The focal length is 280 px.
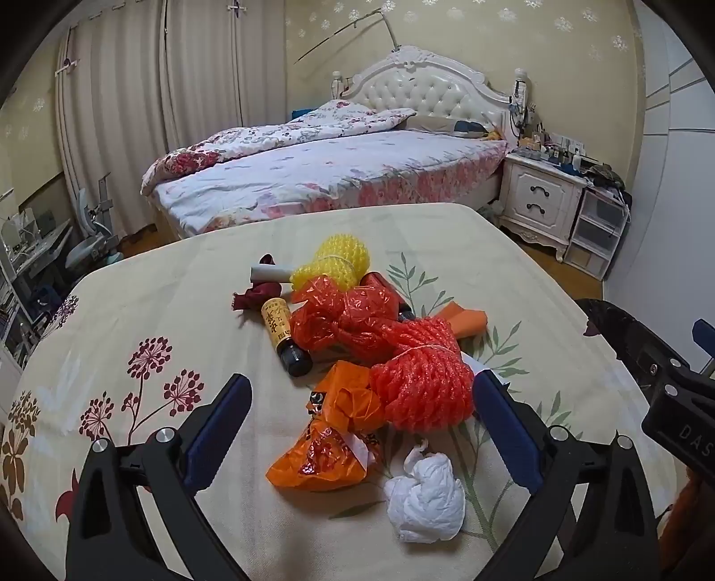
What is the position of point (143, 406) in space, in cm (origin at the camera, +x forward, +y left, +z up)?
(16.0, 17.9, -8.6)

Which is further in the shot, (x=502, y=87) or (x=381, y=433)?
(x=502, y=87)

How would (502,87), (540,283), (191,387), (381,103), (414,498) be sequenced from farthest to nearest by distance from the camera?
(381,103) > (502,87) > (540,283) > (191,387) > (414,498)

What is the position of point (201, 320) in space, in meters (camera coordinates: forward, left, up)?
(0.238, 0.157, -0.019)

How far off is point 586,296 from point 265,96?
3.347 meters

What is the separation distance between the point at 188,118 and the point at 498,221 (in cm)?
278.5

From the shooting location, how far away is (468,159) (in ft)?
3.408

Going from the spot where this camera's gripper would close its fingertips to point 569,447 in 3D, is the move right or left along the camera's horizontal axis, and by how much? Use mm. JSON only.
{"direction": "right", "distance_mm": 59}

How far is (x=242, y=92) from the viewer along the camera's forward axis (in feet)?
6.584

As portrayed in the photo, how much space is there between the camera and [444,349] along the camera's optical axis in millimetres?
137

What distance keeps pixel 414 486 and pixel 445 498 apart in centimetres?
1.7

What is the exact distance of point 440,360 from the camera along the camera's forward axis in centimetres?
12.8

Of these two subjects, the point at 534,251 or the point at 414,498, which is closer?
the point at 414,498

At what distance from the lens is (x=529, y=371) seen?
0.589ft

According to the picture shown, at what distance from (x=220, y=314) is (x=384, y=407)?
19.0 cm

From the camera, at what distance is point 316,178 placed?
2.031 ft

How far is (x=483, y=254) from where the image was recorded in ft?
1.002

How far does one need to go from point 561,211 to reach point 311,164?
144.6 cm

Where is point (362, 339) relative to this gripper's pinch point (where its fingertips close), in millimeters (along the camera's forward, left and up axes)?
(43, -1, 10)

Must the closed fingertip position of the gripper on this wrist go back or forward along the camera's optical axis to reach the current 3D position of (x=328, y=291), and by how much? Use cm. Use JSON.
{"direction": "forward", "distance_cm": 5.3}

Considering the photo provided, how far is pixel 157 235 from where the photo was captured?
6.478 feet

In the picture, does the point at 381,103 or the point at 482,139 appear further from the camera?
the point at 381,103

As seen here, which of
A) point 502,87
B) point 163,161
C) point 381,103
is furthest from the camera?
point 381,103

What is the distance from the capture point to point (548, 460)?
5.4cm

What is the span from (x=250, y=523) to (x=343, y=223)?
360mm

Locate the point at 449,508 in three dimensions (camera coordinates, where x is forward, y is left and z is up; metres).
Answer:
(0.091, -0.039, -0.092)

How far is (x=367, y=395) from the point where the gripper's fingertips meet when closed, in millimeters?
15
